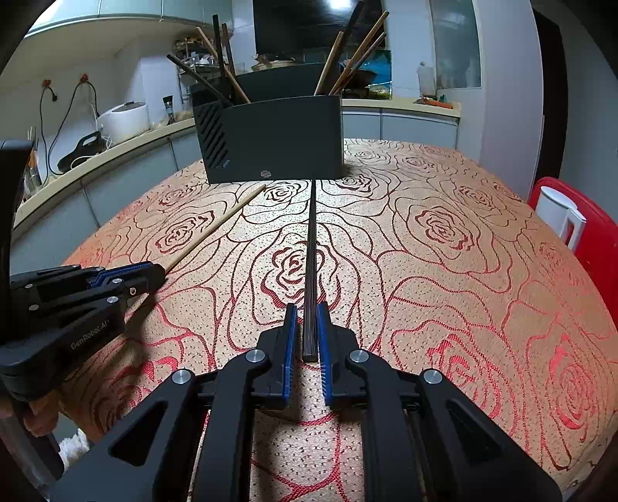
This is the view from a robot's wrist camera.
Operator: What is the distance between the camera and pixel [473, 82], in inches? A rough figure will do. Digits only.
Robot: 24
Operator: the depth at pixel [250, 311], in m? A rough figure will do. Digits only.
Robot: 0.14
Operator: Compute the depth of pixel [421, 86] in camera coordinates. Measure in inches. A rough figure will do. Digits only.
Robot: 44
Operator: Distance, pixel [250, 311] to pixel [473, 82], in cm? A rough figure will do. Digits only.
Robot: 113
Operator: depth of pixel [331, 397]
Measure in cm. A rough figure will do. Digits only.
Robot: 6
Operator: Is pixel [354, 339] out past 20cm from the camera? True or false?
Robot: false
